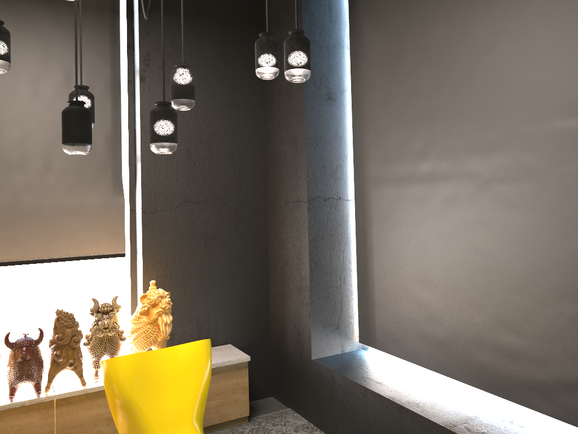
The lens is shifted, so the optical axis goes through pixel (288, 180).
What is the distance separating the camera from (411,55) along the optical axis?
3.47 metres

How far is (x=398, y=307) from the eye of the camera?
3.60 metres

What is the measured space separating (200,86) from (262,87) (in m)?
0.58

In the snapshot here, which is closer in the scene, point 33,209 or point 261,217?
point 33,209

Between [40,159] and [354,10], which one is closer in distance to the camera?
[40,159]

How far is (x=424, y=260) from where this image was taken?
337cm

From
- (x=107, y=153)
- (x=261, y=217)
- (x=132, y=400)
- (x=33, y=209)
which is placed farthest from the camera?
(x=261, y=217)

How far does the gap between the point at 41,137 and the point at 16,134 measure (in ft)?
0.56

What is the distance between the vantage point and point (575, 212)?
2.47 meters

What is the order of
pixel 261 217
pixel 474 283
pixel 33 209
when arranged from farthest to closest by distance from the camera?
pixel 261 217 > pixel 33 209 > pixel 474 283

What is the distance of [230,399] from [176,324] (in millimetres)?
723

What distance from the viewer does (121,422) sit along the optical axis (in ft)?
9.06

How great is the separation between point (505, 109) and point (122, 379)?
2.60 m

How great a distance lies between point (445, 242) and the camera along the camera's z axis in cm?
321

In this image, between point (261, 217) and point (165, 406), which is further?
point (261, 217)

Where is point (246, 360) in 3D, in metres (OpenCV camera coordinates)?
(-0.33, 1.38, 3.83)

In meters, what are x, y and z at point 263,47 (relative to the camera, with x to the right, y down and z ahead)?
(-0.13, -0.67, 2.53)

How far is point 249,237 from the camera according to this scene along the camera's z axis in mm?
4361

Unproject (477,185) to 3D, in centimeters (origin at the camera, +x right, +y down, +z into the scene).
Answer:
(113, 3, 299)

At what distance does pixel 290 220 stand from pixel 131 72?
1.80m

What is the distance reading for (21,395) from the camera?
3.19 metres

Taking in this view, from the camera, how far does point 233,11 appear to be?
4381mm

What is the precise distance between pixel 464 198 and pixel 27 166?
3115mm
